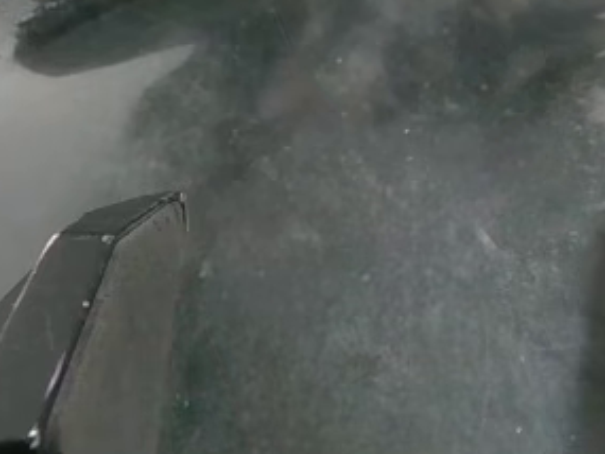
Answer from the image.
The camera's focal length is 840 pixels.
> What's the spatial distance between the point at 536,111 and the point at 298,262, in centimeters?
roughly 4.3 centimeters
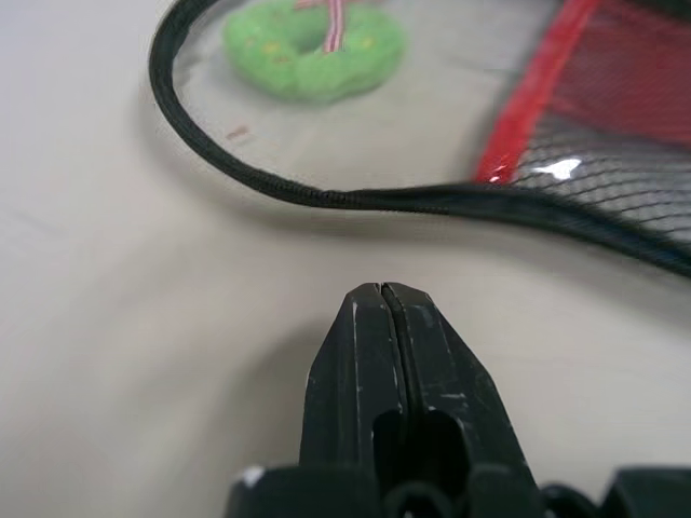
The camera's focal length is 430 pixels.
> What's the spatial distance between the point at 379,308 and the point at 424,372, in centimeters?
roughly 1.6 centimeters
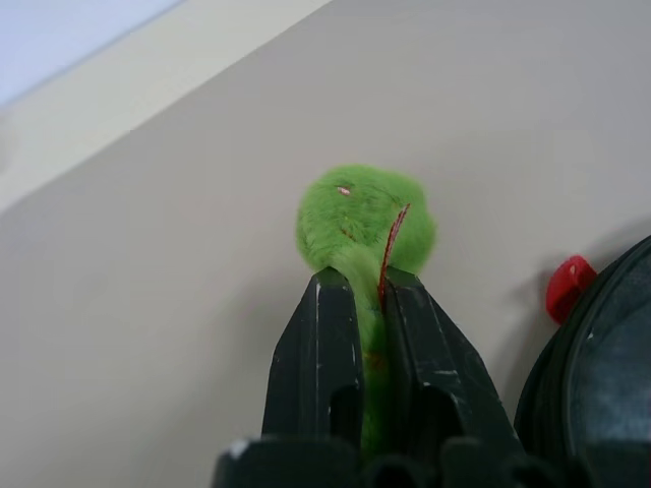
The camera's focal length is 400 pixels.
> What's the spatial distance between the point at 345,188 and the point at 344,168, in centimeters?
roughly 0.9 centimeters
